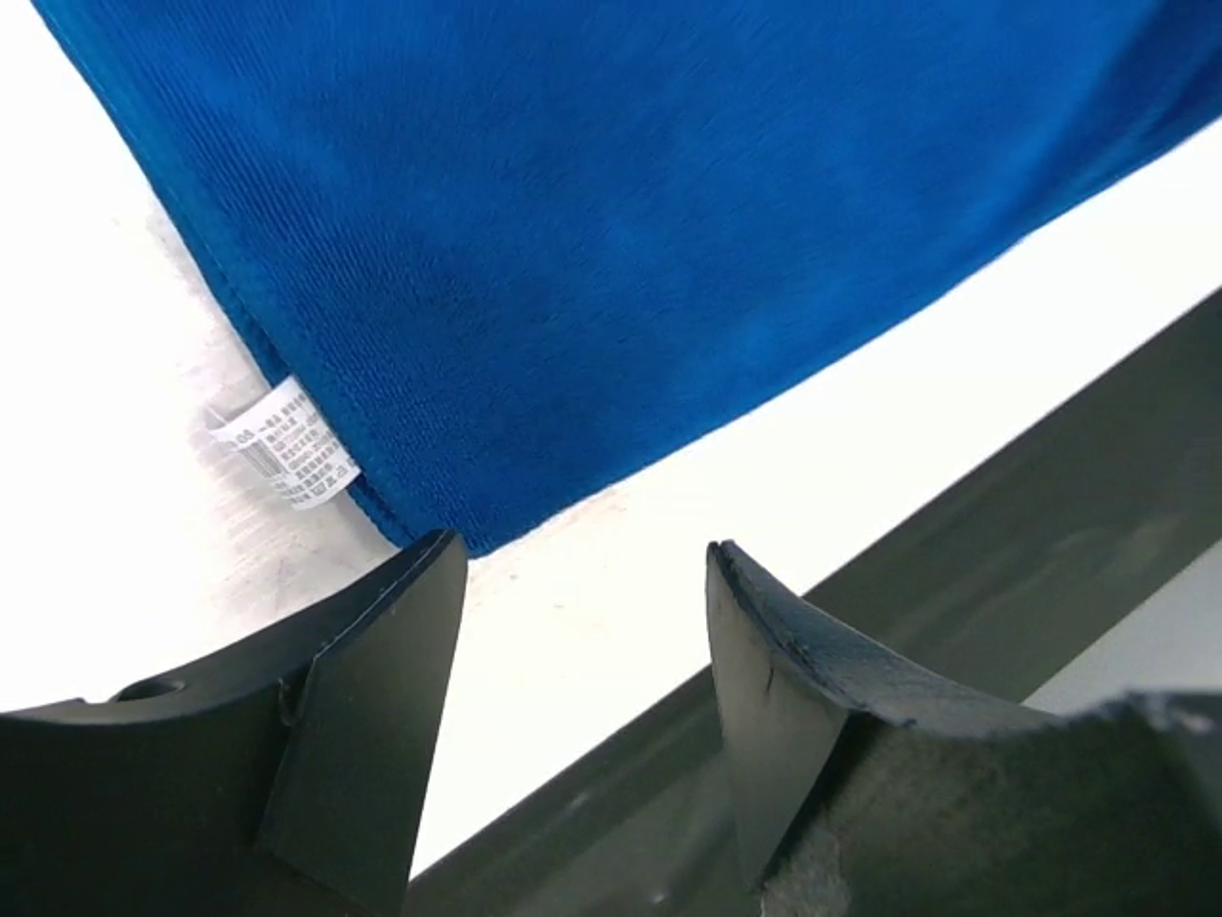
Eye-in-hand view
For a two-finger grasp, how wide is the small white label @ (281, 434)? Approx. 0.6 inches.
What size is the small white label @ (281, 434) along its longest edge? Approx. 0.9 inches.
Quick check: how far is the small white label @ (281, 434) from the blue towel @ (537, 237)? Approx. 2.6 inches.
